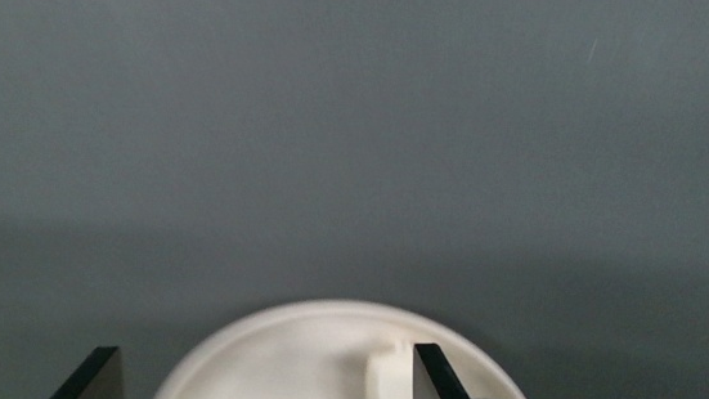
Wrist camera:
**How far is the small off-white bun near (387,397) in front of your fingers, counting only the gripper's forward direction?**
94 mm

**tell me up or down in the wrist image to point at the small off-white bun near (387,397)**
down

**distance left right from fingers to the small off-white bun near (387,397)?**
right 56 mm

